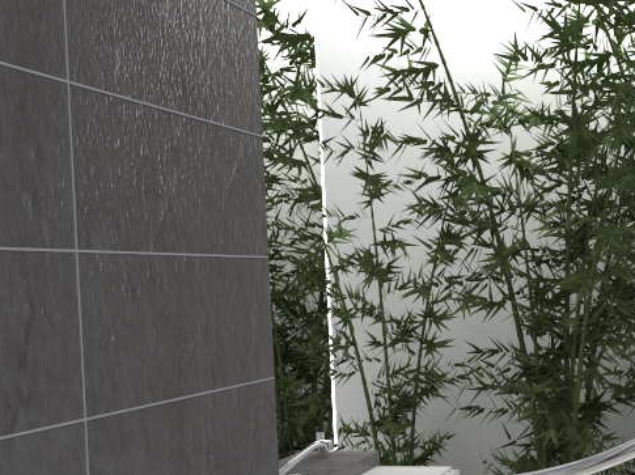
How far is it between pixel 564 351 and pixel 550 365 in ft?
0.68

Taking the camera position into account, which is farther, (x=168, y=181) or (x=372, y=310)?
(x=372, y=310)

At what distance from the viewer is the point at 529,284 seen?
215 inches

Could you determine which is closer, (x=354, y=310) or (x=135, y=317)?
(x=135, y=317)

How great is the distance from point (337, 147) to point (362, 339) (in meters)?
1.11

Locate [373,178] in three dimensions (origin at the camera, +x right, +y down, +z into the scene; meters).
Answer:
(0.27, -0.28, 5.52)

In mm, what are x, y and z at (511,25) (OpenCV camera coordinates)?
(1058, -1153, 6377)

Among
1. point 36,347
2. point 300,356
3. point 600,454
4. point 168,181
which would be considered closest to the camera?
point 36,347

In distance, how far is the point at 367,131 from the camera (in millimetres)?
5589

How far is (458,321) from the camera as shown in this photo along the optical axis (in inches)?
253

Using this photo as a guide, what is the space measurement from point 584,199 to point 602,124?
66 cm

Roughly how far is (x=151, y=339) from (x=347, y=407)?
570 centimetres

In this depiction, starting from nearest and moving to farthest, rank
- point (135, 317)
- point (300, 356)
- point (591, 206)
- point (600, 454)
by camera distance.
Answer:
point (135, 317) → point (300, 356) → point (600, 454) → point (591, 206)

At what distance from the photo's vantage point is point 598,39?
244 inches

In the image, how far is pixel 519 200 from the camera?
5.72m

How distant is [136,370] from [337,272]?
17.2 ft

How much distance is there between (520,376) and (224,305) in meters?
4.84

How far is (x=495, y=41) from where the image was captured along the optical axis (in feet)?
21.0

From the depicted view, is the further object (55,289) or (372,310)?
(372,310)

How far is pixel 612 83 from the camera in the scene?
17.2 feet

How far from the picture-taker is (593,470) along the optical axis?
3.78 metres

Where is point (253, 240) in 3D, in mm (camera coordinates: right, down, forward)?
(-68, 3, 1248)

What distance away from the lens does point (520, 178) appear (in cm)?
595
